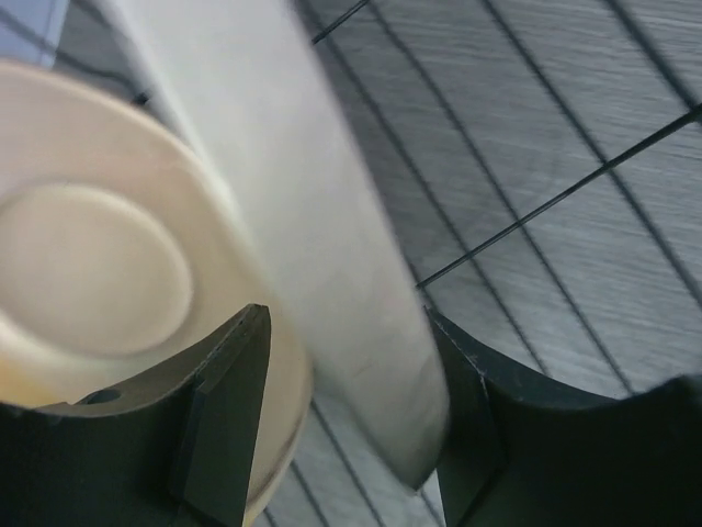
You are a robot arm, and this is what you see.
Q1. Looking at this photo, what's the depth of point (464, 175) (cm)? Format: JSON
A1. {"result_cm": 22}

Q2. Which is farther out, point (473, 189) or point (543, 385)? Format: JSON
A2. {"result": "point (473, 189)"}

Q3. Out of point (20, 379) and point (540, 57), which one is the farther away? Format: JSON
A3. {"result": "point (540, 57)"}

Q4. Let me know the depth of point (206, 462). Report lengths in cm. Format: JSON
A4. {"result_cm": 9}

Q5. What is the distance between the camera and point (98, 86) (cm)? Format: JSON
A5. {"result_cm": 27}

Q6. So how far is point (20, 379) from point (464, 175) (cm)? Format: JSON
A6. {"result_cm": 20}

